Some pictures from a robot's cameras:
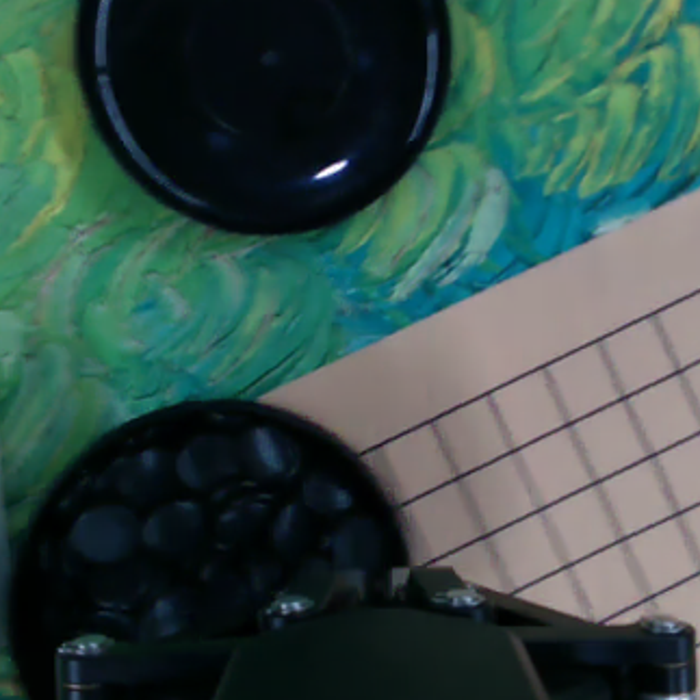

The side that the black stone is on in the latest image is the left.
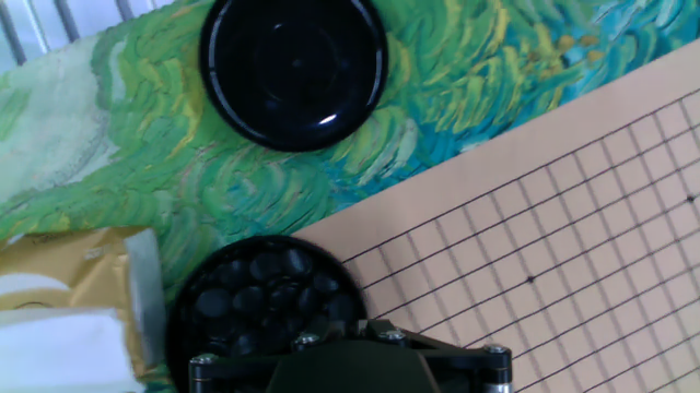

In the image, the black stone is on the left.
